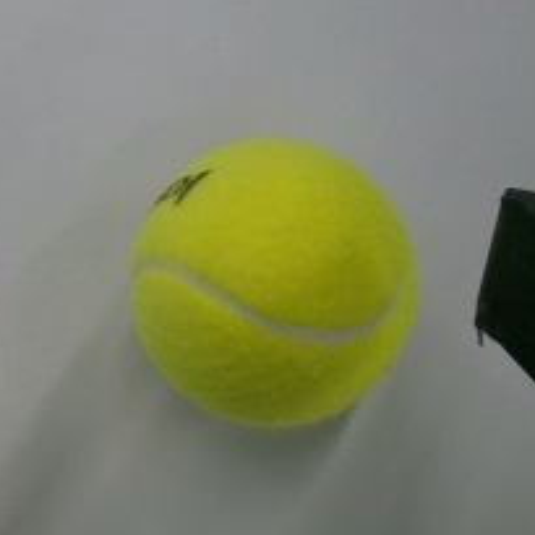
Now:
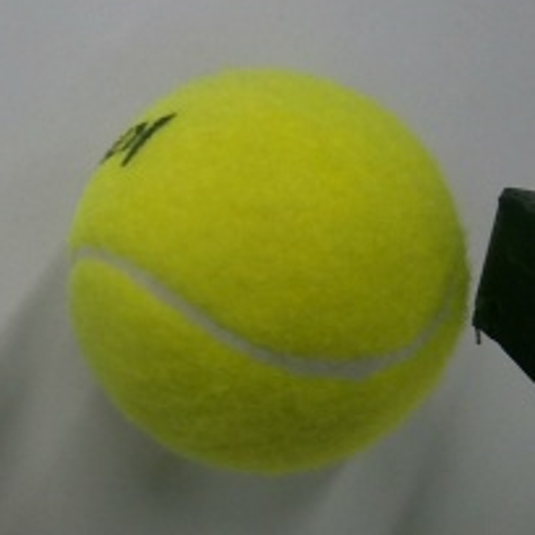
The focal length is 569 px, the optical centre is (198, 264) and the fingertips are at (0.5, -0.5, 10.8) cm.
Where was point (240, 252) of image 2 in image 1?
[256, 258]
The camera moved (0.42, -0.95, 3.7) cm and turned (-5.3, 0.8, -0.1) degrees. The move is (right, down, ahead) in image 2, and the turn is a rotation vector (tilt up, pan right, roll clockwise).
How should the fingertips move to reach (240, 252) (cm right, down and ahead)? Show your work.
Match in image 1: (256, 258)
Lens distortion: small
Corrected for the turn = (256, 258) rotated by (5.3, -0.8, 0.1) degrees = (248, 205)
Disparity in y = 205 - 252 = -47 px
Pixels from centre = 205 - 264 = -59 px
Depth = (focal length * move down - pixels from centre * move ahead) / disparity = (569 * (-0.95) - (-59) * 3.7) / (-47) = (-540.55 - (-218.3)) / (-47) = -322.25 / (-47) = 6.9 cm
Right of the camera = (x - centre x) * depth / focal length = (240 - 198) * 6.9 / 569 = 0.5 cm
Down from the camera = (y - centre y) * depth / focal length = (252 - 264) * 6.9 / 569 = -0.1 cm
From the fingertips = (right, down, depth) - fingertips = (0.5, -0.1, 6.9) - (0.5, -0.5, 10.8) = (0.0, 0.4, -3.9) cm
Between the fingers? maybe
